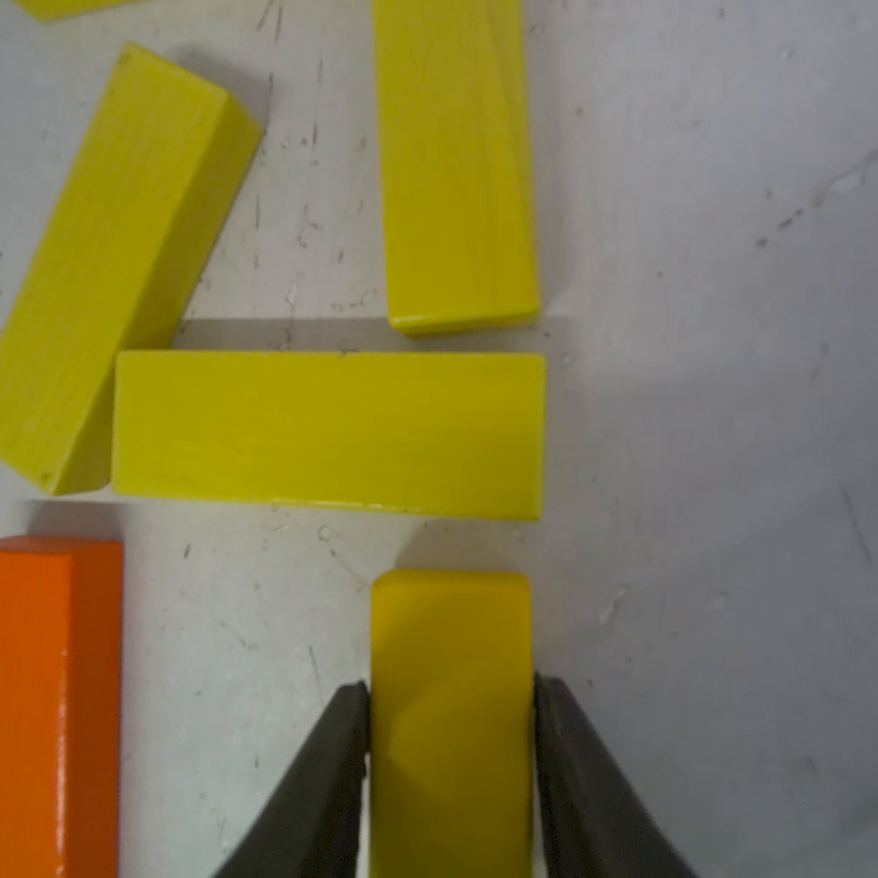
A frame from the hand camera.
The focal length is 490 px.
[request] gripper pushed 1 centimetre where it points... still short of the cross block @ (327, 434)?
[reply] Yes.
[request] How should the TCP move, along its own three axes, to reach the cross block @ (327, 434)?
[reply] In the end effector's own frame, reaching the cross block @ (327, 434) takes a move of 24 millimetres to the left, 44 millimetres up and 24 millimetres forward.
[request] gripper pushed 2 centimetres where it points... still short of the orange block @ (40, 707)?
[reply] No.
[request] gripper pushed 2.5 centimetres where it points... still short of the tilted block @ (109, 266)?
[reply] Yes.
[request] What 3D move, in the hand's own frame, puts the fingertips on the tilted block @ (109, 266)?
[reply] In the end effector's own frame, reaching the tilted block @ (109, 266) takes a move of 74 millimetres to the left, 70 millimetres up and 47 millimetres forward.
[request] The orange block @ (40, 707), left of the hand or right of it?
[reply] The orange block @ (40, 707)? left.
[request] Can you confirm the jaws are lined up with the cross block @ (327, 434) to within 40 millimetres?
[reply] No.
